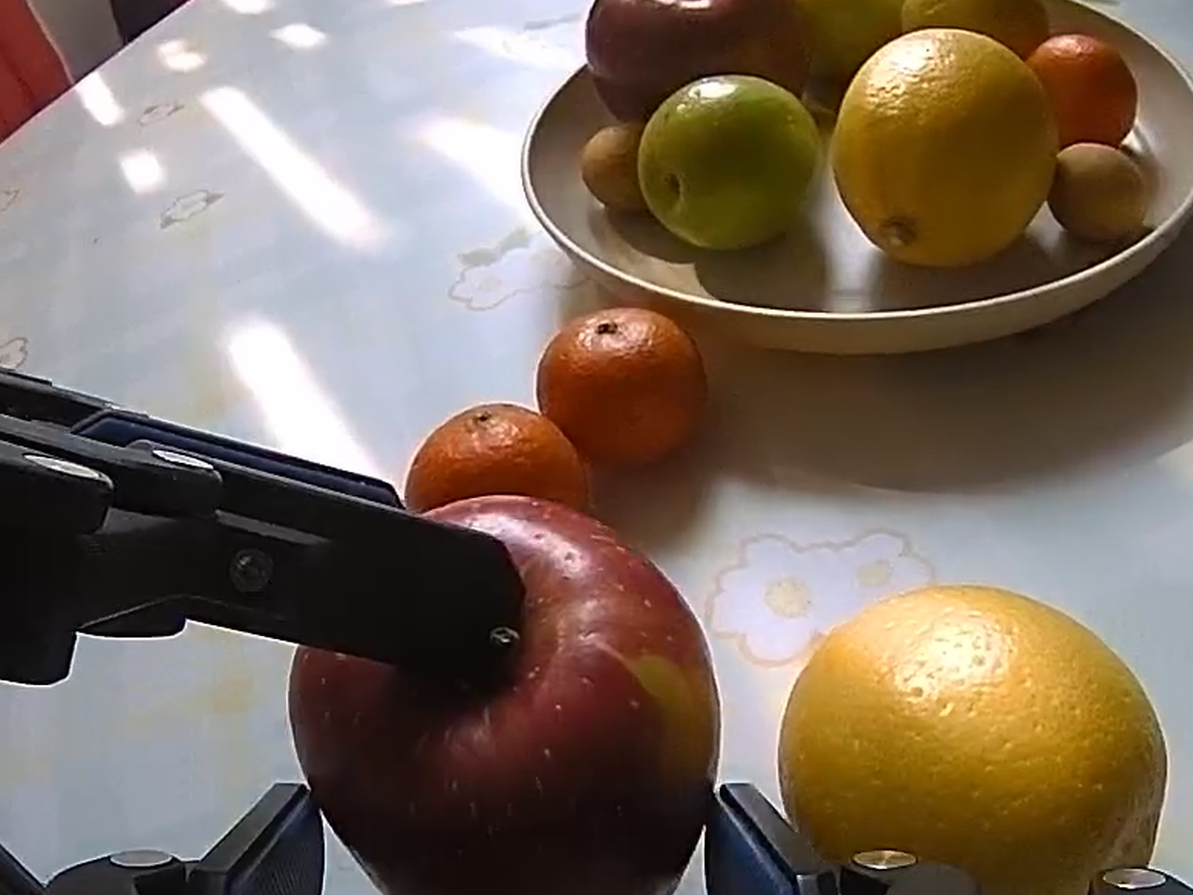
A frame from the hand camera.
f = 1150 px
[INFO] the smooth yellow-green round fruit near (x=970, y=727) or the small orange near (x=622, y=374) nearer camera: The smooth yellow-green round fruit.
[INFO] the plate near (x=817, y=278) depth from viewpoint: 28.5 cm.
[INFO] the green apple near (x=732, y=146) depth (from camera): 27.2 cm.
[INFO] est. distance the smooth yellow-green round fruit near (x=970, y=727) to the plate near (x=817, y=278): 17.2 cm.
